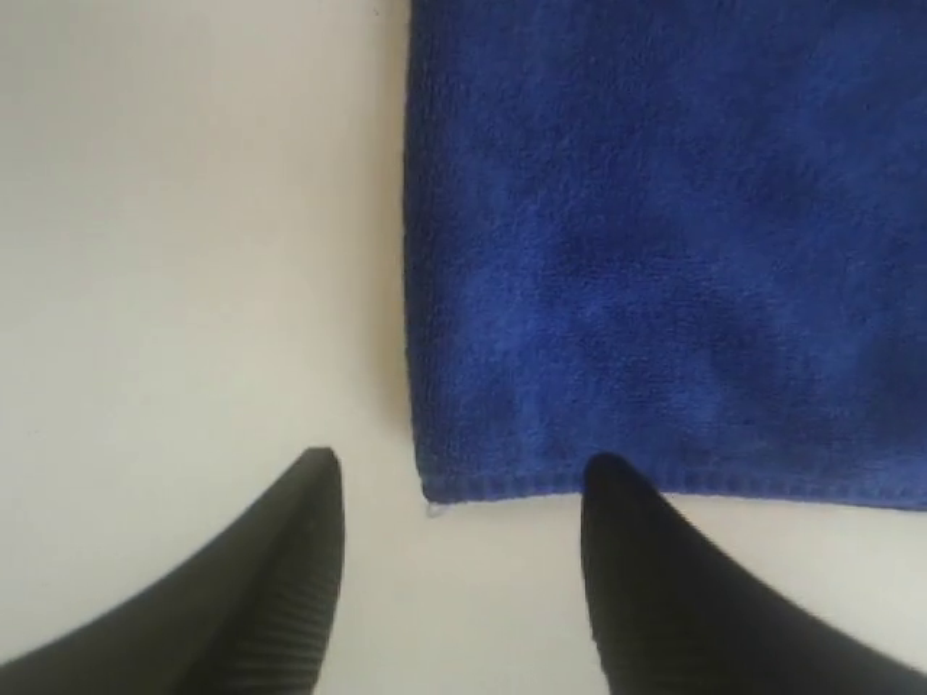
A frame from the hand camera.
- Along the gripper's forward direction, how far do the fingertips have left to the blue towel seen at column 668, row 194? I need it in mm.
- About 57 mm.
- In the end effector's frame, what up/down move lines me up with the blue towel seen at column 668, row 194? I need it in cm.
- 4.2 cm up.
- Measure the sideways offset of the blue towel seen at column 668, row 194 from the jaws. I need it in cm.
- 4.7 cm right.
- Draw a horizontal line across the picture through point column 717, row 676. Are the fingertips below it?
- No.
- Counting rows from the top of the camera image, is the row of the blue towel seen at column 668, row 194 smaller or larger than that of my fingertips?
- Smaller.
